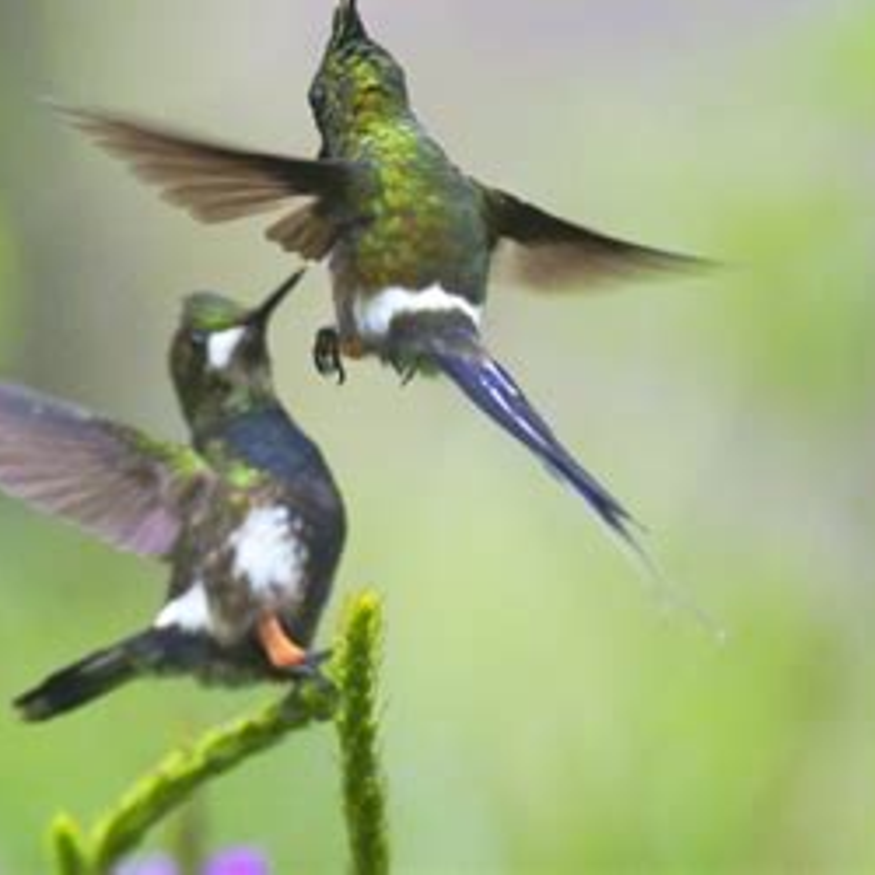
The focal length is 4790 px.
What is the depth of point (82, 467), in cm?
66.8
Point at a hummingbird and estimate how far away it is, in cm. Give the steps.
Location: (393, 225)
Edge pixels: (64, 113), (652, 568)
Apparent span = sqrt((652 - 64)^2 + (568 - 113)^2) = 743 px
Real span: about 9.8 cm
Distance from the camera = focal length * real span / apparent span = 4790 * 9.8 / 743 = 63.2 cm
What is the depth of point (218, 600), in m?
0.622
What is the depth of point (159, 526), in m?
0.658
